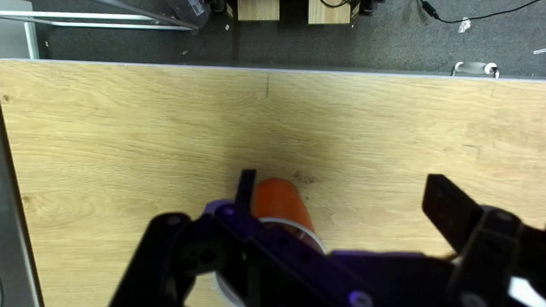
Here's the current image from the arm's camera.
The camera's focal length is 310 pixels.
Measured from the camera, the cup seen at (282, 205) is 28cm away.
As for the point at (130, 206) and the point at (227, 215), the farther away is the point at (130, 206).
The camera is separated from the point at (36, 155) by 36cm.
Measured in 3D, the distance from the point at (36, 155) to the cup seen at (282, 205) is 30cm.
